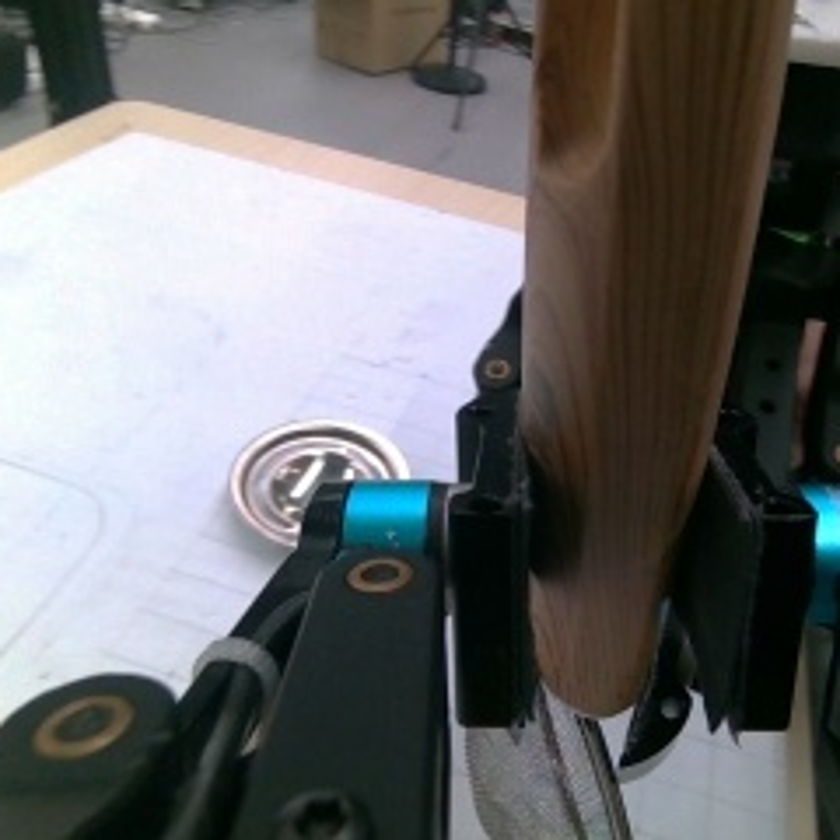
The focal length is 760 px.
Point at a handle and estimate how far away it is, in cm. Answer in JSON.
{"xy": [642, 330], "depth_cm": 7.3}
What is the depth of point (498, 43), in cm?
332.6
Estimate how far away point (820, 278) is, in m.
0.161
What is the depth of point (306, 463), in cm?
33.3
